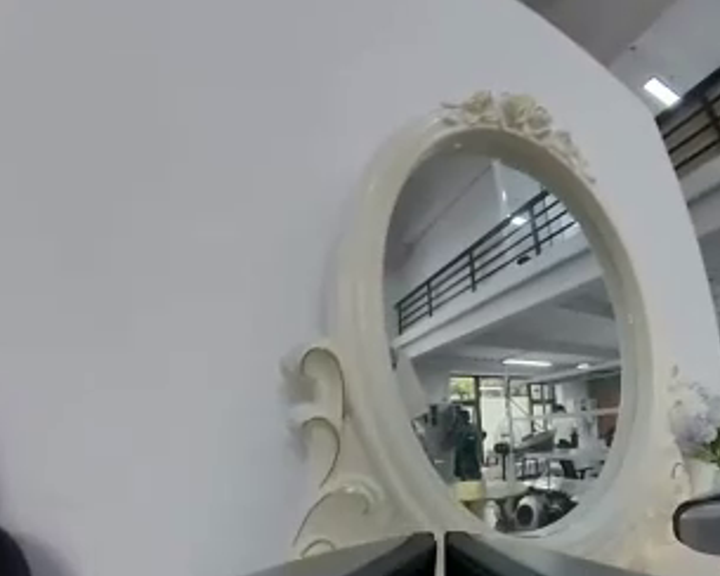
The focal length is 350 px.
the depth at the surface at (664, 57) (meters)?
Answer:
2.965 m
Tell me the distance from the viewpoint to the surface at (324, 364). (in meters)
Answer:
0.319 m
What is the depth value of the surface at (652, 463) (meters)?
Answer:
0.387 m
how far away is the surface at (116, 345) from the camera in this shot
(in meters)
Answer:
0.371 m
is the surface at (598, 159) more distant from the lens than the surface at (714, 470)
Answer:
yep
